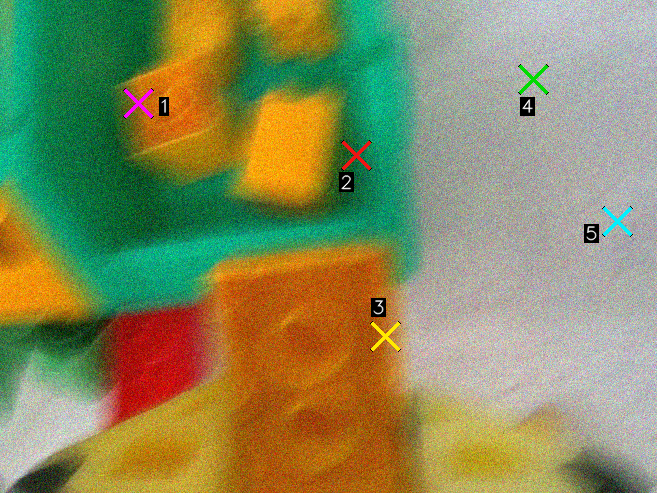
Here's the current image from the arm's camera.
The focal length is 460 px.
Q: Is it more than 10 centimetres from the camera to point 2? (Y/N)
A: Y.
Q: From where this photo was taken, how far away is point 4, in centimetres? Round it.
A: 19 centimetres.
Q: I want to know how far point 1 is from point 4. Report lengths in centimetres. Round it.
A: 16 centimetres.
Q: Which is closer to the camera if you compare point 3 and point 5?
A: Point 3.
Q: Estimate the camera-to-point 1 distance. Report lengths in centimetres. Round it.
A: 17 centimetres.
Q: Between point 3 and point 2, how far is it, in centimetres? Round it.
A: 13 centimetres.
